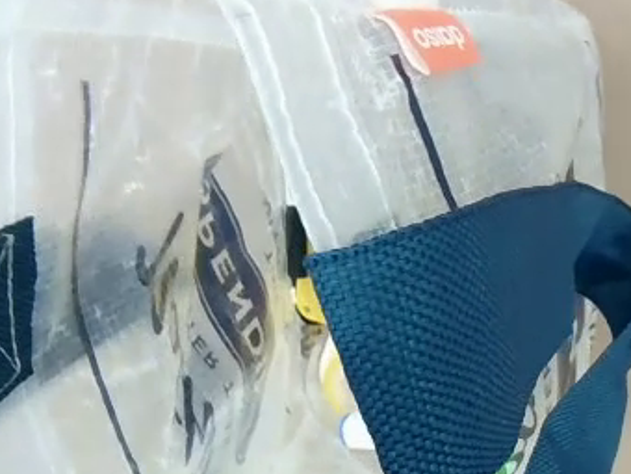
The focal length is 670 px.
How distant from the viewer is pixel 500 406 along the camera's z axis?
95 millimetres

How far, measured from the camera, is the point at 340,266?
0.272 feet

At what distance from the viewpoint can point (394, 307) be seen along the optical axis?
0.085 meters

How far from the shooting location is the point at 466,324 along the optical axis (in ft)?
0.297

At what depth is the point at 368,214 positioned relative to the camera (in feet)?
0.305

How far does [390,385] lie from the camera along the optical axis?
86 millimetres

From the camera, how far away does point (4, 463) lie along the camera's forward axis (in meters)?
0.130

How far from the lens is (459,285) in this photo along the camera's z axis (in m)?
0.090

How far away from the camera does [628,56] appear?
0.325 m
